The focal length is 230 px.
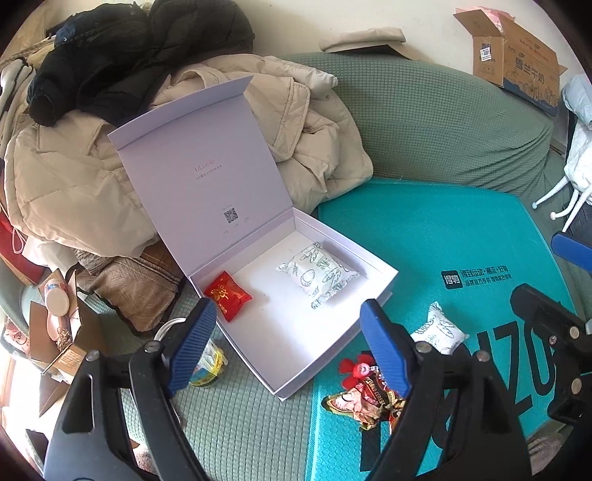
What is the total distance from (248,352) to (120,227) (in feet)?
0.821

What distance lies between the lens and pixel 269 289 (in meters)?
0.361

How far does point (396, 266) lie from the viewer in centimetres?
36.0

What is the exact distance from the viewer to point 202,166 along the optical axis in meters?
0.315

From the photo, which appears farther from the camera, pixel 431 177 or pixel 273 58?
pixel 431 177

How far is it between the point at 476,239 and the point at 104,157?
2.402 ft

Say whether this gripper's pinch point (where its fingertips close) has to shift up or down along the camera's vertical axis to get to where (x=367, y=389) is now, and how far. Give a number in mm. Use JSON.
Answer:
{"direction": "down", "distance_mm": 131}

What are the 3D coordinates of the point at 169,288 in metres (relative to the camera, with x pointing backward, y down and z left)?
(-0.352, 0.088, 0.208)

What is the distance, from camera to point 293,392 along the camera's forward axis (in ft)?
0.777

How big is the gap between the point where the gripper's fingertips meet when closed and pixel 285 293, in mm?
228

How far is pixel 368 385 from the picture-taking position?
0.659 feet

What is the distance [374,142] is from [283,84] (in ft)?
0.892

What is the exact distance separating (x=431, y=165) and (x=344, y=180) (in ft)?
0.935

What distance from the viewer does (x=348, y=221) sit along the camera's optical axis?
449 millimetres

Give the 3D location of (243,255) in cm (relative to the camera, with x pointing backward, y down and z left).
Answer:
(-38.9, 3.1, 7.9)

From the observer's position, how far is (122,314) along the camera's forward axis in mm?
323

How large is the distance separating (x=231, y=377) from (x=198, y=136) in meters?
0.355

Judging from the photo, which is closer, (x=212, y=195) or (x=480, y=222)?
(x=212, y=195)

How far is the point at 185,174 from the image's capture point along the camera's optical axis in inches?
11.96

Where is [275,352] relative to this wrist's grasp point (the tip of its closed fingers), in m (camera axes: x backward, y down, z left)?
(-0.156, 0.123, 0.019)

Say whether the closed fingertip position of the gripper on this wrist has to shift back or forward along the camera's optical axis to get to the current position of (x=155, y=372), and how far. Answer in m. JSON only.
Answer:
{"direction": "back", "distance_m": 0.073}

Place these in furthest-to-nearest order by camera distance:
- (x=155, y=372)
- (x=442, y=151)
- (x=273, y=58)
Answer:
(x=442, y=151) > (x=273, y=58) > (x=155, y=372)

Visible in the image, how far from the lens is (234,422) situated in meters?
0.217

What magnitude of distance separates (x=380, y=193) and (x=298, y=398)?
0.456 m

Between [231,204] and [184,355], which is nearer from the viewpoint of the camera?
[184,355]

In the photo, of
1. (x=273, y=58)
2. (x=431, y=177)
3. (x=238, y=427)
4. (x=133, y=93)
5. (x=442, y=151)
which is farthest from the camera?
(x=431, y=177)

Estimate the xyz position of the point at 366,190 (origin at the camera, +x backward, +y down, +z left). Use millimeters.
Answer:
(-516, -113, -185)
